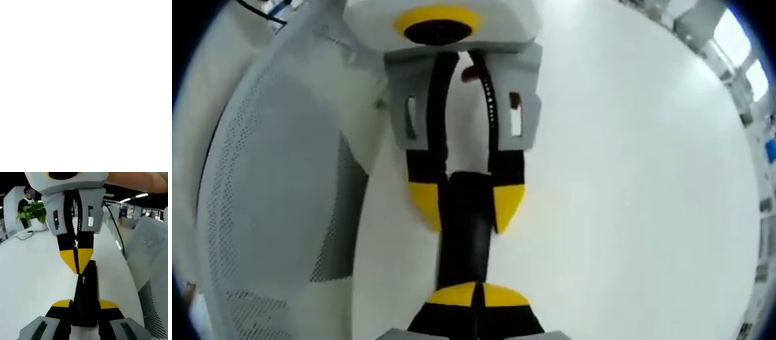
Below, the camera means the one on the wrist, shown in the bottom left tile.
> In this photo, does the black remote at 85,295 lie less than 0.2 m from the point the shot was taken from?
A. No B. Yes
B.
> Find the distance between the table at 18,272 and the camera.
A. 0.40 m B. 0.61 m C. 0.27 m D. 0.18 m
D.
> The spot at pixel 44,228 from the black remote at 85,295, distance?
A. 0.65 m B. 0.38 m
A.
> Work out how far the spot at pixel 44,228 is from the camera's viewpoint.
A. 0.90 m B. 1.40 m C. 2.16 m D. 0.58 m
D.
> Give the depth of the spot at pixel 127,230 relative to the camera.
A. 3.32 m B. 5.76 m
A.
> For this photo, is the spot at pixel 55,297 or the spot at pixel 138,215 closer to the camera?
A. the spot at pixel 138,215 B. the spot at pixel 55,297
B.
